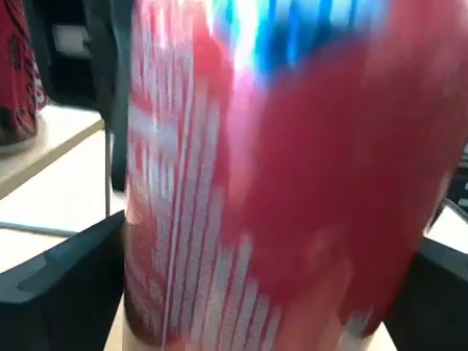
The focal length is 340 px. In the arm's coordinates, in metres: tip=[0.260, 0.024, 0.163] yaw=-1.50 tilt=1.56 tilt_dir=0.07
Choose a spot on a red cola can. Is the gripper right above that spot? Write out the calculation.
Red cola can: at (312, 80)
Going straight down, the gripper lands: below the picture
Gap right in the picture ≈ 0.000 m
Gap up in the picture ≈ -0.045 m, ignoring height (the point only appears above the landing spot because of the viewpoint)
Picture right, in the arm's axes = (cos(yaw), sin(yaw)) = (cos(-1.50), sin(-1.50)) = (0.071, -0.997)
Picture up, in the arm's axes = (-sin(yaw), cos(yaw)) = (0.997, 0.071)
Move = gap right * picture right + gap up * picture up = 0.000 * (0.071, -0.997) + (-0.045) * (0.997, 0.071) = (-0.045, -0.003) m
New position = tip + move = (0.260, 0.024) + (-0.045, -0.003) = (0.215, 0.021) m
Length of the move = sqrt((-0.045)^2 + (-0.003)^2) = 0.045 m
Lined up (within 0.02 m)? 0.045 >= 0.02, so no
